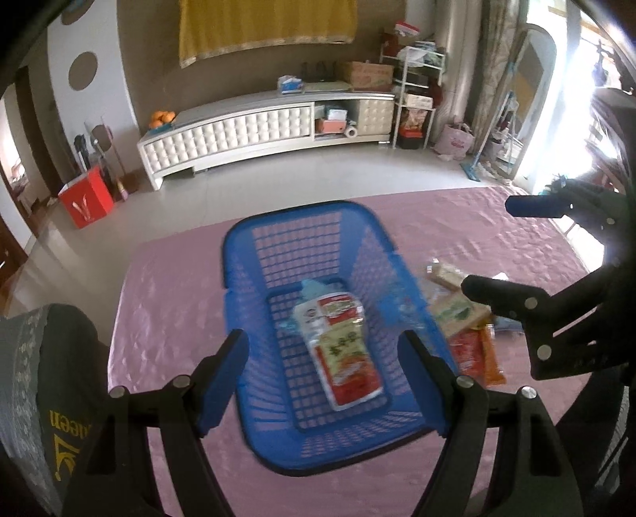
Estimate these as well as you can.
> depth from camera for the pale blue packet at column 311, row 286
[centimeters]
~32.0 centimeters
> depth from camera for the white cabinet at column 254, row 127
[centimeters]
~123.4 centimeters
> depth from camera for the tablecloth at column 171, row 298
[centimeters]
~34.3 centimeters
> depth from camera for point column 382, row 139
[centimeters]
~154.5 centimeters
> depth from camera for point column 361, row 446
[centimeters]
~13.4 centimeters
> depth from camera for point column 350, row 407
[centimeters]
~25.2 centimeters
